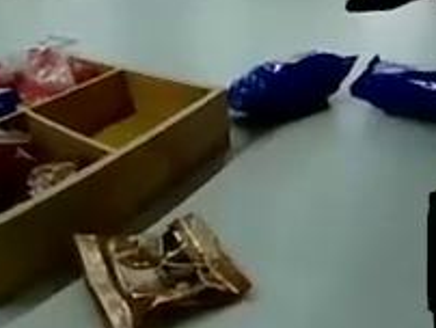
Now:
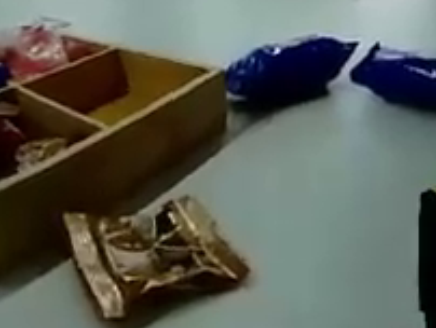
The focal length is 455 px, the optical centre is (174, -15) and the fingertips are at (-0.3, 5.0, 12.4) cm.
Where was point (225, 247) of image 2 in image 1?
[228, 262]
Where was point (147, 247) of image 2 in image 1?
[155, 264]
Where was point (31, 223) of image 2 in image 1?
[44, 245]
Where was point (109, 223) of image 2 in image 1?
[118, 242]
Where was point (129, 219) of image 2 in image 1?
[136, 238]
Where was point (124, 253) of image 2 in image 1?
[132, 271]
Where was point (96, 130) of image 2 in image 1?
[104, 154]
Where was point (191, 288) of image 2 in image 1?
[195, 303]
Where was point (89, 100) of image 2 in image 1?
[96, 122]
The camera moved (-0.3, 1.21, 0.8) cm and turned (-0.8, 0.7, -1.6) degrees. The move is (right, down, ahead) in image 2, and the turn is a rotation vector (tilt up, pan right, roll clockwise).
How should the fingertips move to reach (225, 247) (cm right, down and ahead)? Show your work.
Match in image 1: (228, 262)
Lens distortion: too large to triangulate
Estimated depth ≈ 18.4 cm
Right of the camera ≈ 2.4 cm
Down from the camera ≈ 12.1 cm
From the fingertips = (right, down, depth) - fingertips = (2.4, 12.1, 18.4) - (-0.3, 5.0, 12.4) = (2.7, 7.1, 6.0) cm
Would the fingertips close on that exact spot? no
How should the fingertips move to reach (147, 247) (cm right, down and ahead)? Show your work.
Match in image 1: (155, 264)
Lens distortion: too large to triangulate
Estimated depth ≈ 18.0 cm
Right of the camera ≈ -1.2 cm
Down from the camera ≈ 11.8 cm
From the fingertips = (right, down, depth) - fingertips = (-1.2, 11.8, 18.0) - (-0.3, 5.0, 12.4) = (-0.9, 6.8, 5.6) cm
Would the fingertips close on that exact spot? no
